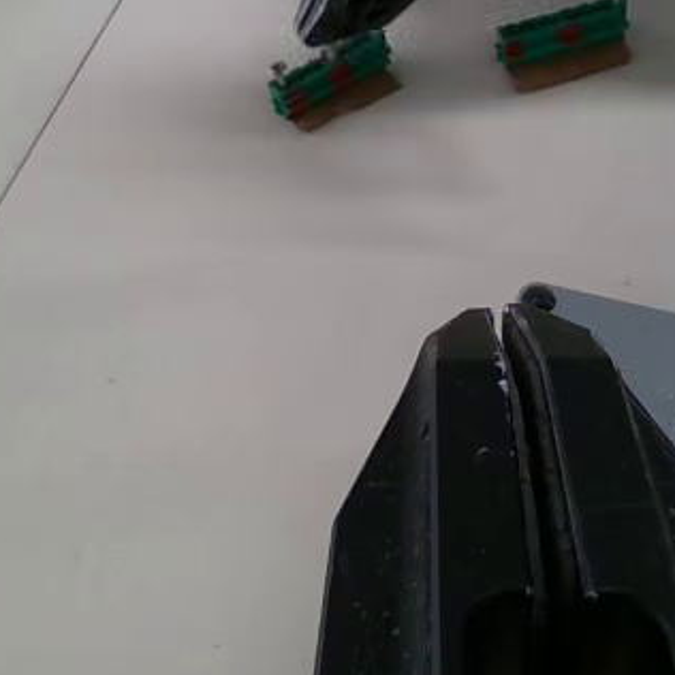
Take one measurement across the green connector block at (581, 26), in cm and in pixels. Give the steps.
Actual span ≈ 4.8 cm
Edges: (499, 52), (627, 13)
Apparent span = √((627 - 499)² + (52 - 13)²) = 134 px
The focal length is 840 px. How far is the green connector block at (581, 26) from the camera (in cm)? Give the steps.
Distance = focal length · actual span / apparent span = 840 · 4.8 / 134 = 30.1 cm
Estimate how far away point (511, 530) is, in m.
0.062
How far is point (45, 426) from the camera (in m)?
0.249
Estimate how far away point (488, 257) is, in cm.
26.3
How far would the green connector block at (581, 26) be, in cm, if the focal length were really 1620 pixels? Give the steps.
Distance = focal length · actual span / apparent span = 1620 · 4.8 / 134 = 58.0 cm
